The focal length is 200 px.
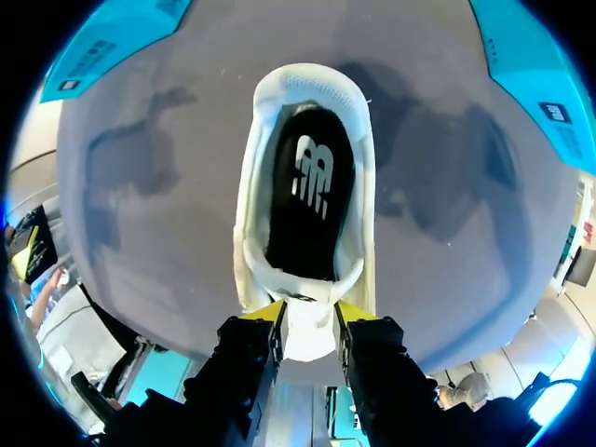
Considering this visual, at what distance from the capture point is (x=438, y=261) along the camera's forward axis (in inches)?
8.32

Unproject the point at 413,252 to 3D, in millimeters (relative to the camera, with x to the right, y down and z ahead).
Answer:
(119, 28, 207)

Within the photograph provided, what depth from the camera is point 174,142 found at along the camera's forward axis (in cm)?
16.2

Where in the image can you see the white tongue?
[308,333]

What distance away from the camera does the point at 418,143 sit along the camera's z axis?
16.1 cm

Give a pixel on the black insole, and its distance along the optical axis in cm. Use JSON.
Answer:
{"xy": [303, 185], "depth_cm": 14.2}

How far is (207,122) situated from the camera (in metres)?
0.157

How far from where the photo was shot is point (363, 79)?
0.139m

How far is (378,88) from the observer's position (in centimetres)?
14.2

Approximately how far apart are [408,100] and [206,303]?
0.362 metres

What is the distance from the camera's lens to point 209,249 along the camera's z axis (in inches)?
8.34

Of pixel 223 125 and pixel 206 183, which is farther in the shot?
pixel 206 183

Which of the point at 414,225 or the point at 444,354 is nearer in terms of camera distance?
the point at 414,225

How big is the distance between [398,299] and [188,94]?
35.8cm

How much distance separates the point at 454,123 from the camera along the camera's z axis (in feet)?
0.482

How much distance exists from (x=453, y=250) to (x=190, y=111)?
1.155 ft

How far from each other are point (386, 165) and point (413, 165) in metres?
0.031

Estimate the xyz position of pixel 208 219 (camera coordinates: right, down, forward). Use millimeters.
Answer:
(-115, -11, 197)

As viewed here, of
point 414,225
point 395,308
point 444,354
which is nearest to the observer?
point 414,225
